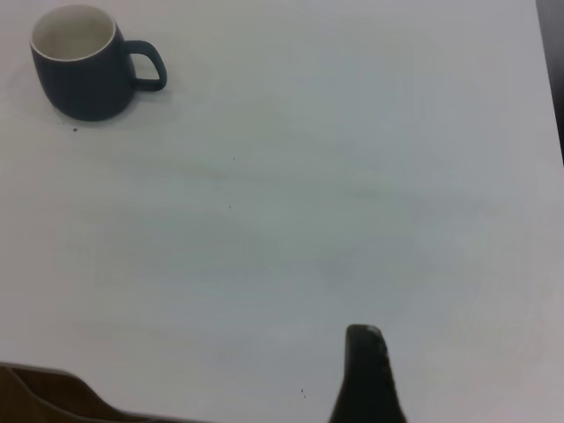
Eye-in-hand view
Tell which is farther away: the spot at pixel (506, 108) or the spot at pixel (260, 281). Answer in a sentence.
My answer is the spot at pixel (506, 108).
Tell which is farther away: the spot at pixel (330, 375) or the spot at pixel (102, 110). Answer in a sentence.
My answer is the spot at pixel (102, 110).
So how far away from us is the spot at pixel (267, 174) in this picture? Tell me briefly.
Depth: 552 millimeters.
